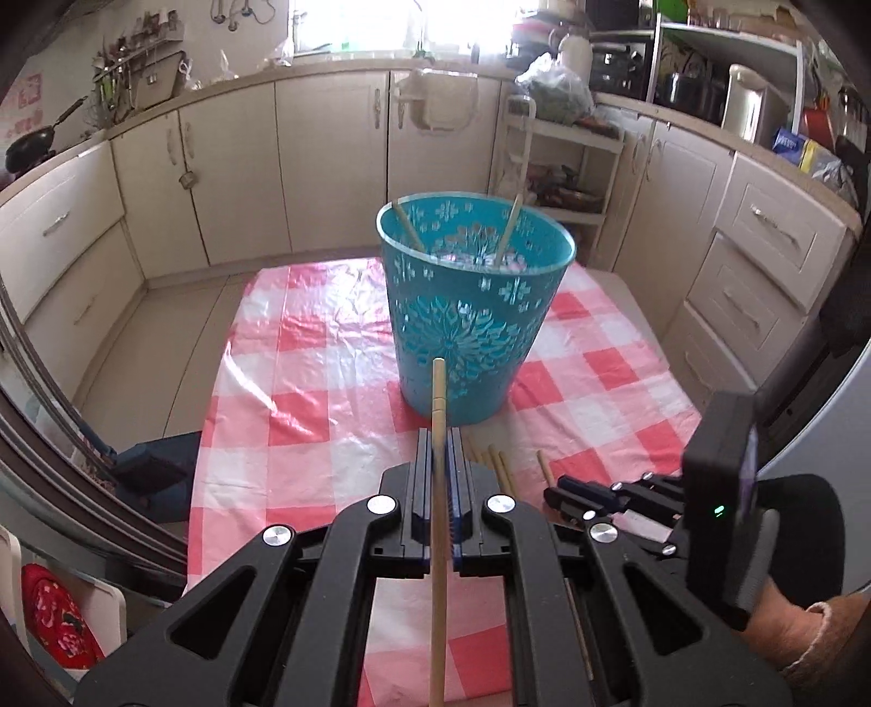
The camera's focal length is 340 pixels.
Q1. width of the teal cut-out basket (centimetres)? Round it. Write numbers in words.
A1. thirteen centimetres

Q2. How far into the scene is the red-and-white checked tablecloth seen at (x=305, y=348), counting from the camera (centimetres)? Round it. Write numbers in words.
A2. thirty-seven centimetres

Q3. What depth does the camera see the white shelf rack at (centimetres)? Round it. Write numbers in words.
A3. one hundred sixteen centimetres

